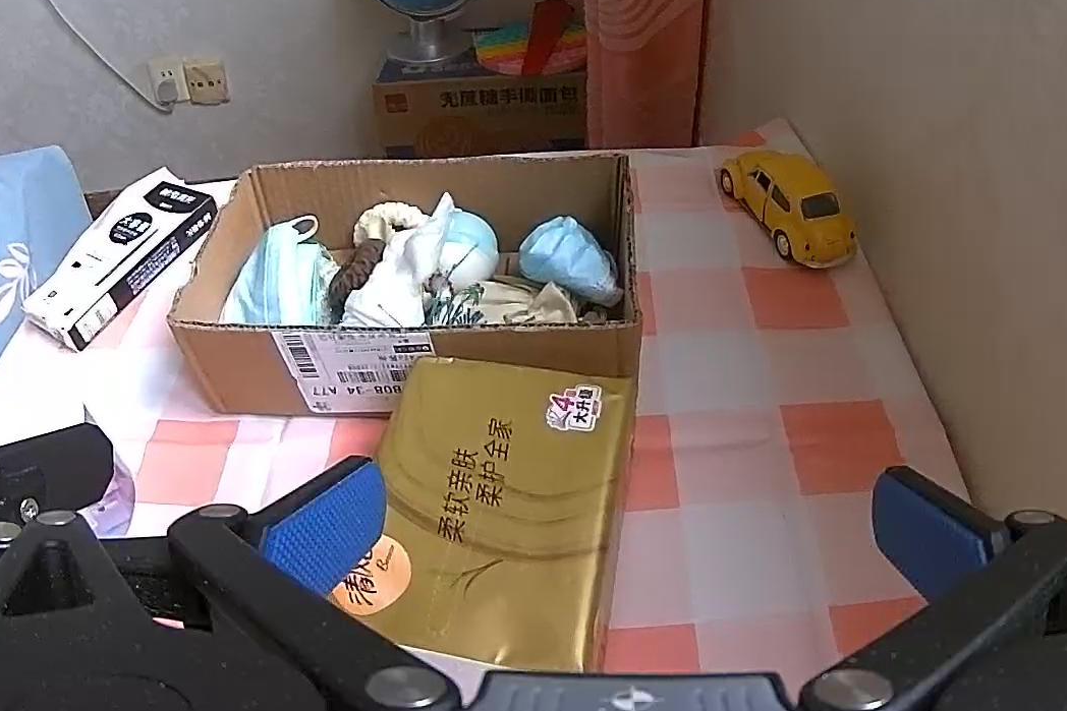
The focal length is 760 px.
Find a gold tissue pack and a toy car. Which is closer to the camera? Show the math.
Gold tissue pack: at (506, 501), depth ≈ 25.8 cm
Toy car: at (791, 206), depth ≈ 45.6 cm
Depths: 25.8 < 45.6
Closer to the camera: gold tissue pack
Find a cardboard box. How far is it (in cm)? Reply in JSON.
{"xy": [414, 349], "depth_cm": 32.5}
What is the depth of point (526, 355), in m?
0.326
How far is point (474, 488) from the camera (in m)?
0.262
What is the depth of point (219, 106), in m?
1.277
